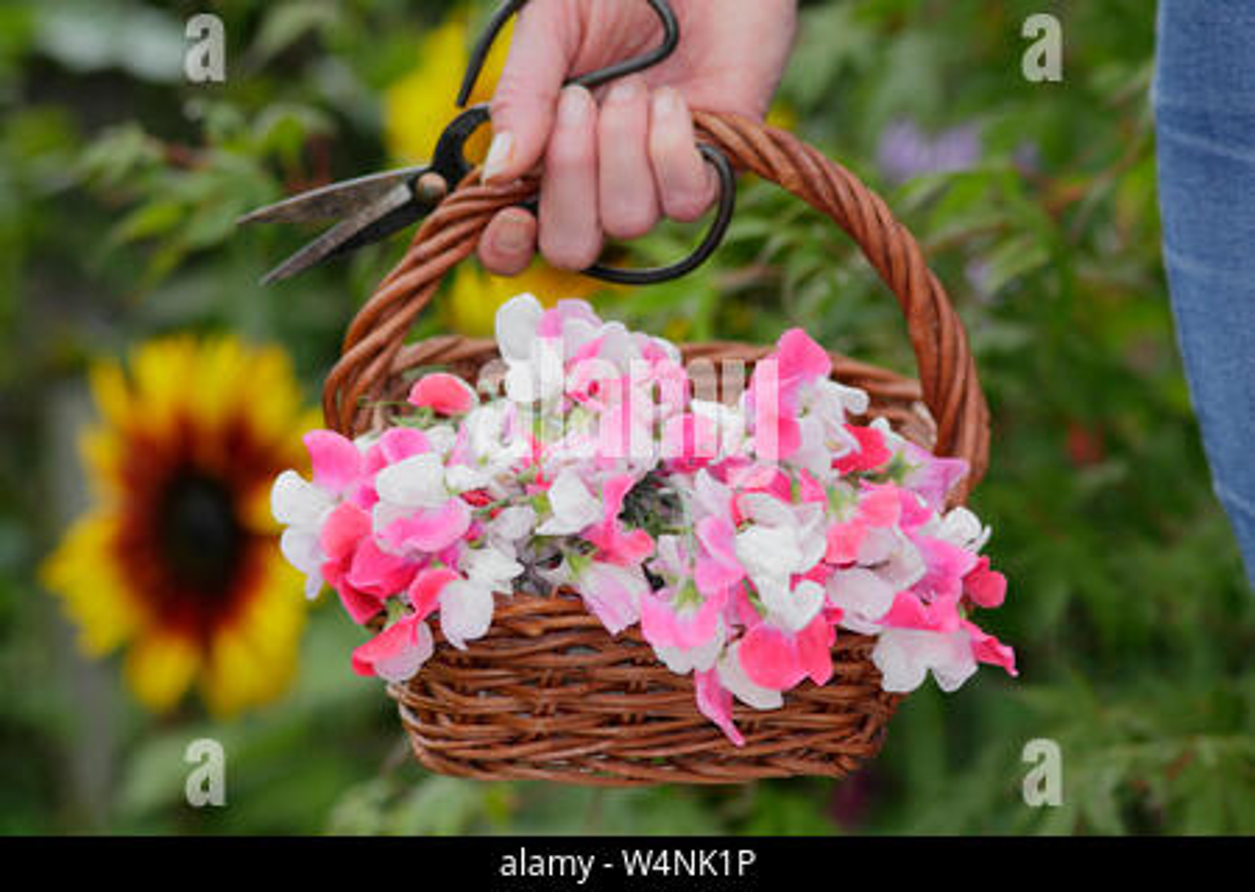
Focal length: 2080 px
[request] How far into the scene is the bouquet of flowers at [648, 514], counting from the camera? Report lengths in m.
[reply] 0.739 m
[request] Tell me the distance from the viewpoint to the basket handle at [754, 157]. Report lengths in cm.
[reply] 75.8 cm
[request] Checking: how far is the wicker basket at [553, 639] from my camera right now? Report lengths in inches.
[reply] 28.1 in
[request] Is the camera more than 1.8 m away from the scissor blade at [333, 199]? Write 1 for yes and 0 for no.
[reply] 0
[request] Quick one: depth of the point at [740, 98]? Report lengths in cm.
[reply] 83.6 cm
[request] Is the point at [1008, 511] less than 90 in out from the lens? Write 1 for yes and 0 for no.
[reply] 1
